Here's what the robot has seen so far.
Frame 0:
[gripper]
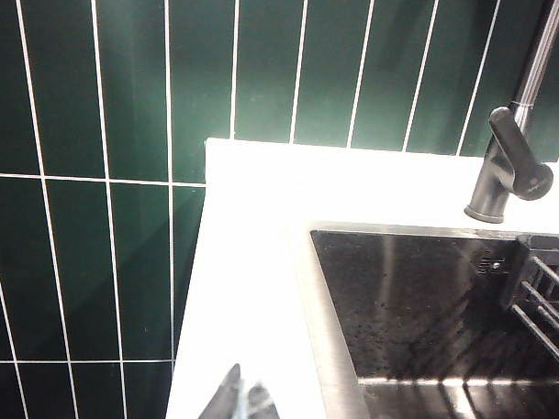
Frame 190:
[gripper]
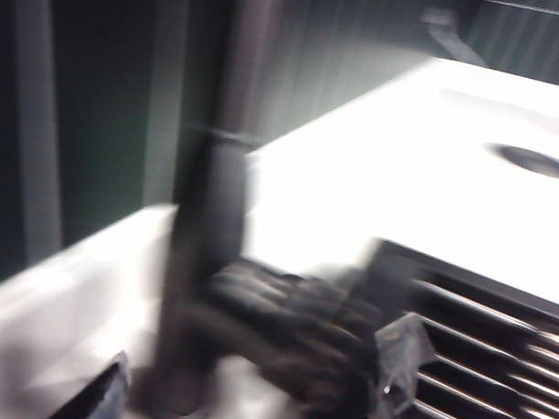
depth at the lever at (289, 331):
14.6 centimeters
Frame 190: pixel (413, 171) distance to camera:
60.0 centimeters
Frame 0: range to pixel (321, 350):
27.2 centimeters
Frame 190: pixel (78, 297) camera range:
21.5 centimeters
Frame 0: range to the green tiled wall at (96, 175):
53.9 centimeters
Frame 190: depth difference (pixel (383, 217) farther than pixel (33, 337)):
24.6 centimeters
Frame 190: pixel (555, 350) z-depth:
32.3 centimeters
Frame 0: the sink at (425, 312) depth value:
49.0 centimeters
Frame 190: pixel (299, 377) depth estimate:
14.5 centimeters
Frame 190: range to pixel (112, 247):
22.7 centimeters
